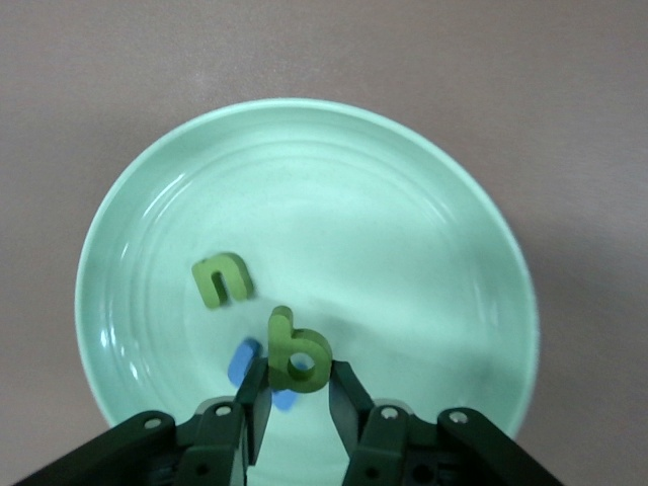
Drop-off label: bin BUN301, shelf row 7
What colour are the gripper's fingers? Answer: Black
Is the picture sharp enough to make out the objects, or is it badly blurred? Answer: It's sharp enough to make out the objects clearly.
What's the distance to the spot at pixel 115,452 from the camera position? Answer: Around 3.8 in
Which of the olive b-shaped letter at 297,349 or the green plate at 425,203 is the shorter distance from the camera? Answer: The olive b-shaped letter
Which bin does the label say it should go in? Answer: BUN301
Say how far the olive b-shaped letter at 297,349 is from the green plate at 425,203. Answer: Around 3.2 in
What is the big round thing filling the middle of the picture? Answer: It's a plate.
